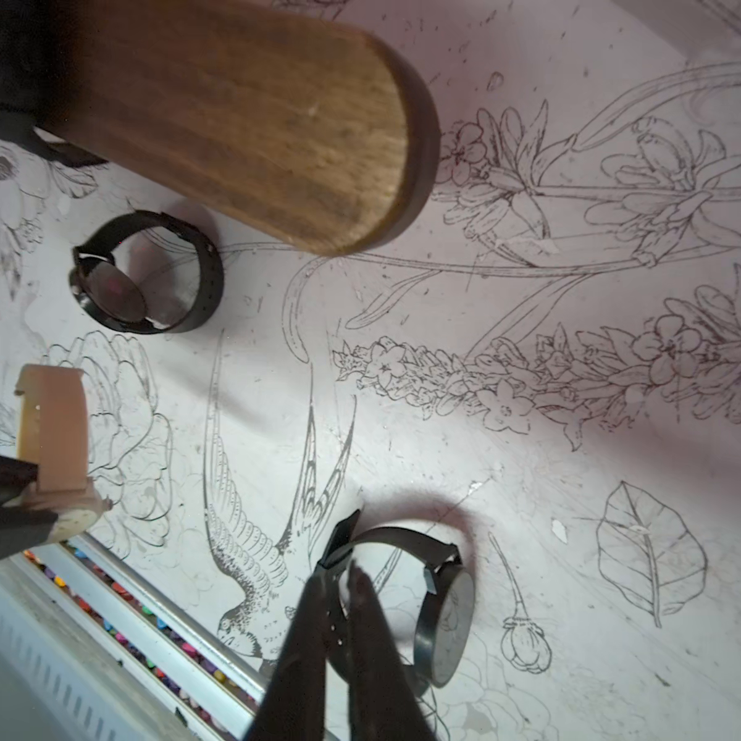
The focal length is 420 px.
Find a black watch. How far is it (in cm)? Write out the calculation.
Position in the image: (108, 297)
Opposite edges: (74, 265), (222, 280)
Size in pixels = √((222 - 74)² + (280 - 265)²) = 149 px
Actual size ≈ 7.4 cm
Distance = focal length × actual size / size in pixels = 420 × 7.4 / 149 = 20.9 cm
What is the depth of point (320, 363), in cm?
19.8
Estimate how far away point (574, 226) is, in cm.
15.4
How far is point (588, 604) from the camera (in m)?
0.162
